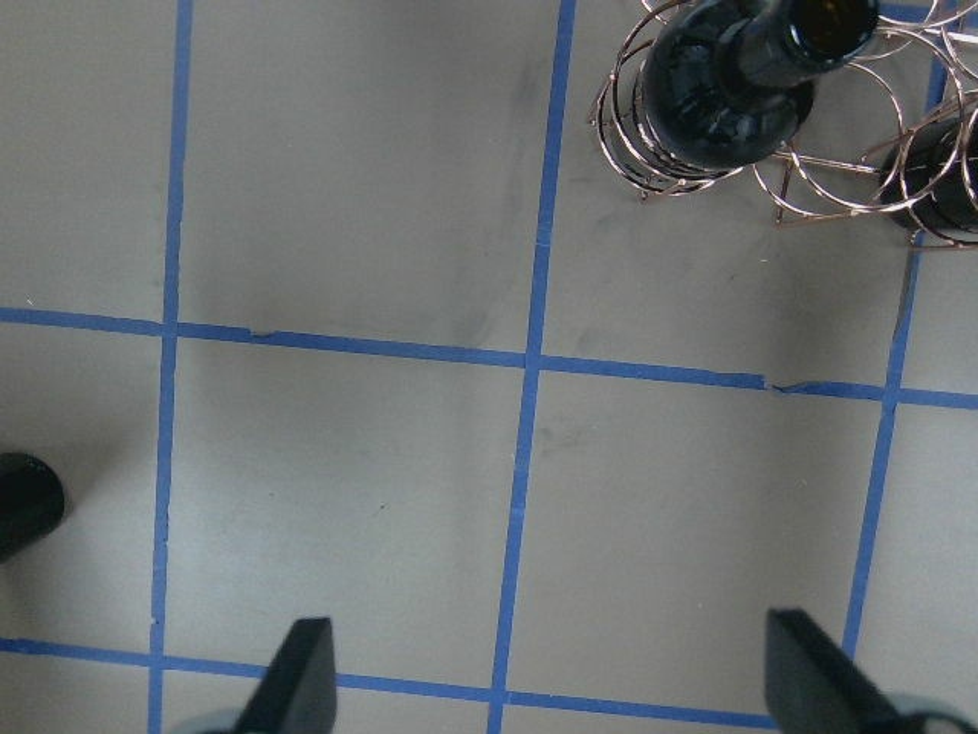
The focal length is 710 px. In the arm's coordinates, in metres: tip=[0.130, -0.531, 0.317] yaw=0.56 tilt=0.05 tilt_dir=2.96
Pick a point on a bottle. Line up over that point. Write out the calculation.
Bottle: pixel (725, 83)
Going straight down, the gripper lands at: (528, 425)
Offset right in the picture ~ 0.075 m
Offset up in the picture ~ 0.159 m
Picture right, in the arm's axes = (cos(yaw), sin(yaw)) = (cos(0.56), sin(0.56)) = (0.847, 0.531)
Picture up, in the arm's axes = (-sin(yaw), cos(yaw)) = (-0.531, 0.847)
Move = offset right * picture right + offset up * picture up = 0.075 * (0.847, 0.531) + 0.159 * (-0.531, 0.847) = (-0.021, 0.174) m
Target = tip + move = (0.130, -0.531) + (-0.021, 0.174) = (0.109, -0.357) m
Distance to move = sqrt((-0.021)**2 + 0.174**2) = 0.175 m
Lined up before moving (within 0.02 m)? 0.175 >= 0.02, so no
